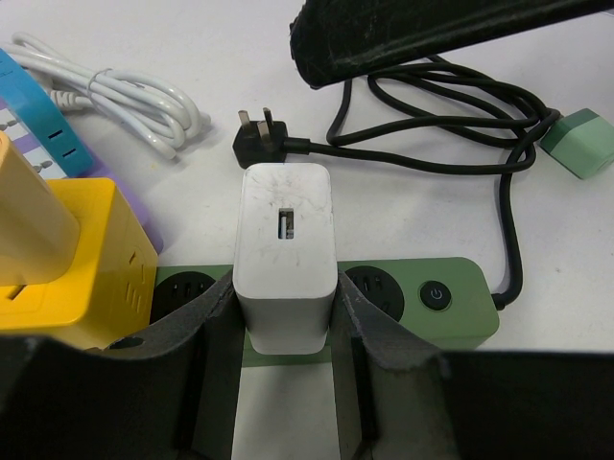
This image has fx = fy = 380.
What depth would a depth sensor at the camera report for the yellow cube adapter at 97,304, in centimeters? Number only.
12.3
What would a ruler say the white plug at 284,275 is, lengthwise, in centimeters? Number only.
7.5
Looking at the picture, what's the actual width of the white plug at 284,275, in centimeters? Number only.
3.0
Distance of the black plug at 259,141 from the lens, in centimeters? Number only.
26.0
